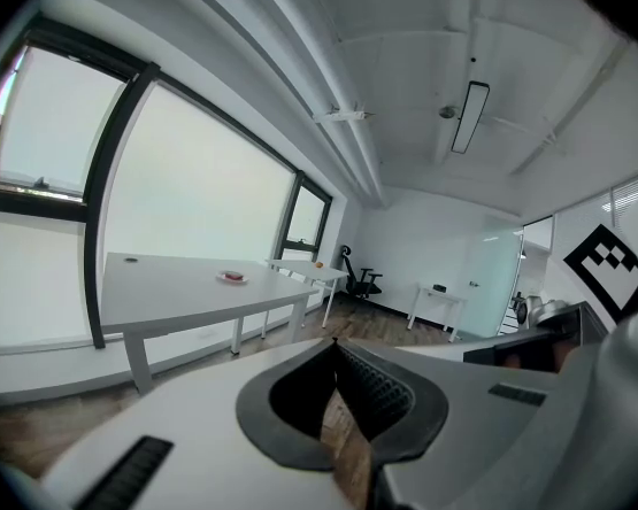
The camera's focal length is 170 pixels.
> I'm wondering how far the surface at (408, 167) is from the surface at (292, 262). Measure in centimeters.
300.0 cm
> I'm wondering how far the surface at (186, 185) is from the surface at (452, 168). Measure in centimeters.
398.9 cm
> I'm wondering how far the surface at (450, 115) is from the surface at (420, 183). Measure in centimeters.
158.1 cm
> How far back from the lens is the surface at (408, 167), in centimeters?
296.8 cm
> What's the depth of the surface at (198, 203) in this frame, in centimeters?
111.5 cm
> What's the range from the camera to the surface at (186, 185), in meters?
1.002 m
